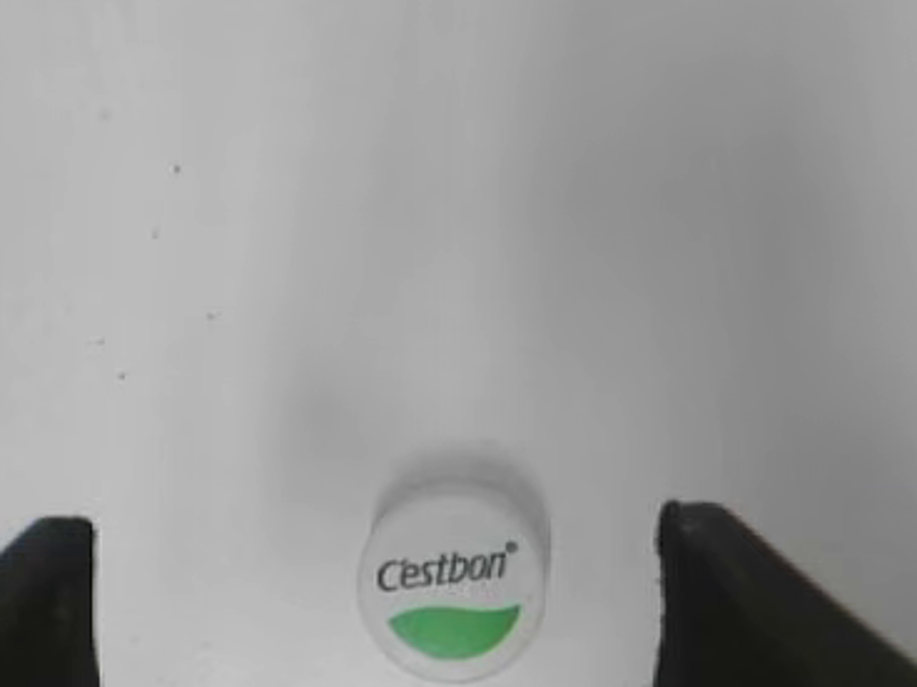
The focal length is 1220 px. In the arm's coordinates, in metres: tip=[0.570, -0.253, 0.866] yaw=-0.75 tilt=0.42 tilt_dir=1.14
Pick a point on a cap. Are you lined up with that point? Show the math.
Cap: pixel (452, 606)
Spot straight below the gripper: (434, 492)
Gap right in the image ≈ 0.003 m
Gap up in the image ≈ -0.018 m
Image right, in the arm's axes = (cos(yaw), sin(yaw)) = (cos(-0.75), sin(-0.75)) = (0.732, -0.682)
Image up, in the arm's axes = (-sin(yaw), cos(yaw)) = (0.682, 0.732)
Move = gap right × image right + gap up × image up = 0.003 × (0.732, -0.682) + (-0.018) × (0.682, 0.732) = (-0.010, -0.015) m
Goal = tip + move = (0.570, -0.253) + (-0.010, -0.015) = (0.560, -0.268) m
Length of the move = √((-0.010)² + (-0.015)²) = 0.018 m
Lined up (within 0.02 m)? 0.018 < 0.02, so yes
